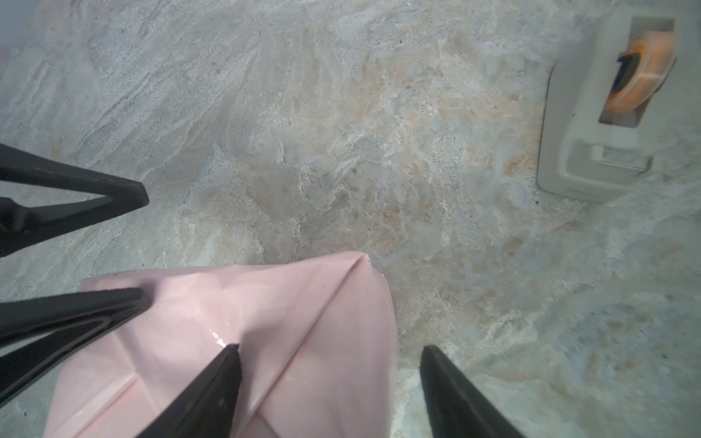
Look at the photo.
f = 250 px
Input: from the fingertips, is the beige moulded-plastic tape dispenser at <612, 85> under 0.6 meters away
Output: yes
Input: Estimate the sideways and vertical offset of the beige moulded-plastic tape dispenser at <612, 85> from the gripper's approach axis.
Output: right: 0.193 meters and up: 0.088 meters
